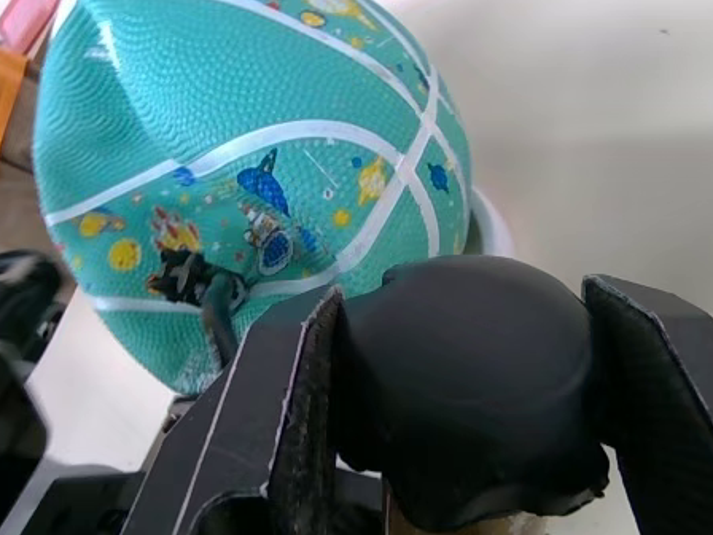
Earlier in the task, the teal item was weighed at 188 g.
Kindly provide the distance between the small black fitting near x=188, y=274 and pixel x=242, y=440. I need it in mm. No need to be exact.
Approximately 161mm
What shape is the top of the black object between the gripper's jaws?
Rounded, like a dome
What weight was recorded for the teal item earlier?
188 g
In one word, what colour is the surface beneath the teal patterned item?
White
Which object lies further away from the lens, pixel x=311, y=478 or the small black fitting near x=188, y=274?
The small black fitting near x=188, y=274
Which of pixel x=215, y=226 and pixel x=664, y=15 is at the greater distance from the camera?
Pixel x=664, y=15
Give me the difference in range between pixel x=75, y=214 and pixel x=519, y=398, the first being farther. I need it in mm. No need to be exact.
Approximately 180mm
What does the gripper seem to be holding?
A smooth black object
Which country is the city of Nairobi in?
Kenya
